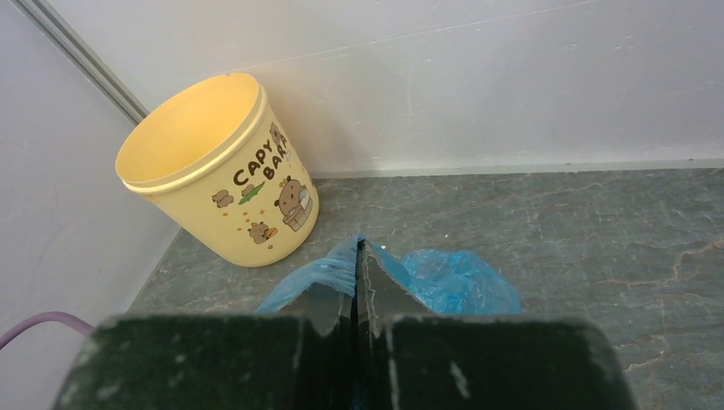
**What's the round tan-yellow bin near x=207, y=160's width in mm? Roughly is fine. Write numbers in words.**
two hundred millimetres

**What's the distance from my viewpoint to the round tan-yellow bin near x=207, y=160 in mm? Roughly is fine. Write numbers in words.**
four hundred forty-four millimetres

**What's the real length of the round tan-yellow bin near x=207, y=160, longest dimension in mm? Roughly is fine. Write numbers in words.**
three hundred seven millimetres

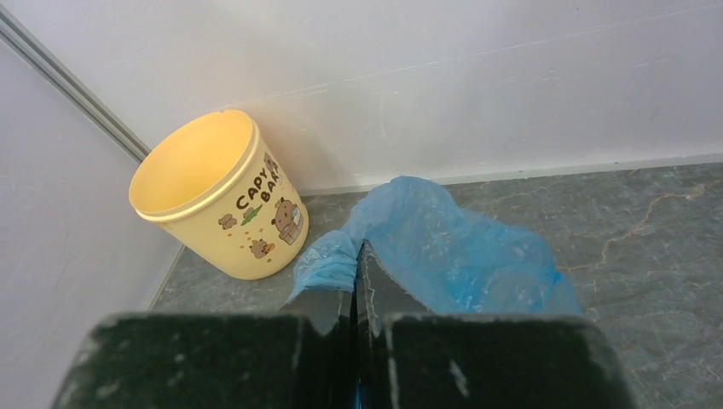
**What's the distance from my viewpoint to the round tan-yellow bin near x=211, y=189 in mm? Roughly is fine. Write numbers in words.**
five hundred seventeen millimetres

